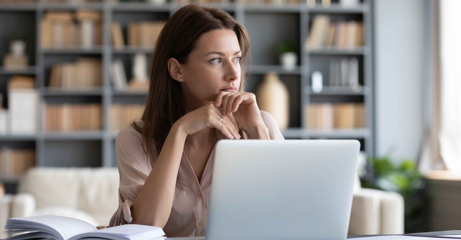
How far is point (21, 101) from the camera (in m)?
4.641
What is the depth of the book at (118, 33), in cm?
473.0
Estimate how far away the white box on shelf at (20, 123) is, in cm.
463.7
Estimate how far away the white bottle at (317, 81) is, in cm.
491.0
